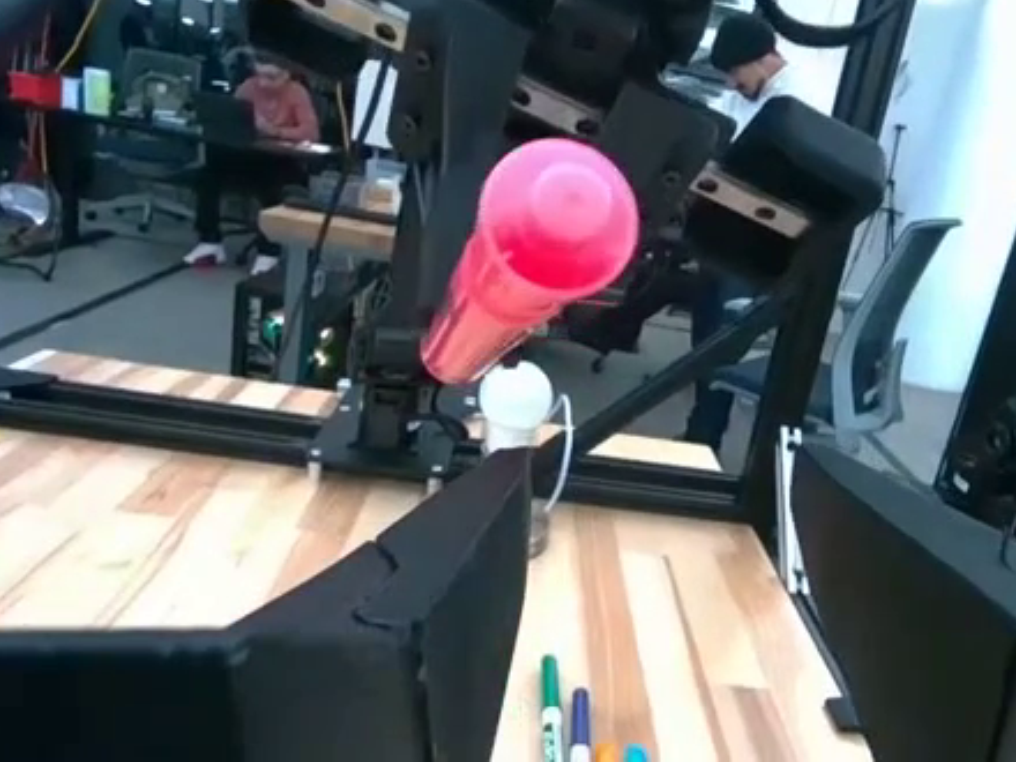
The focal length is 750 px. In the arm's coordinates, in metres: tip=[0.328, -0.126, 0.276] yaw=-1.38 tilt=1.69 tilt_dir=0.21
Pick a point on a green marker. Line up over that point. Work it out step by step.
Green marker: pixel (553, 723)
Spot straight below the gripper: below the image
Error right in the image ~ 0.003 m
Error up in the image ~ 0.268 m
Image right, in the arm's axes = (cos(yaw), sin(yaw)) = (cos(-1.38), sin(-1.38)) = (0.190, -0.982)
Image up, in the arm's axes = (-sin(yaw), cos(yaw)) = (0.982, 0.190)
Move = error right * image right + error up * image up = 0.003 * (0.190, -0.982) + 0.268 * (0.982, 0.190) = (0.264, 0.048) m
New position = tip + move = (0.328, -0.126) + (0.264, 0.048) = (0.592, -0.078) m
Length of the move = sqrt(0.264**2 + 0.048**2) = 0.268 m
Lined up before the move (within 0.02 m)? 0.268 >= 0.02, so no
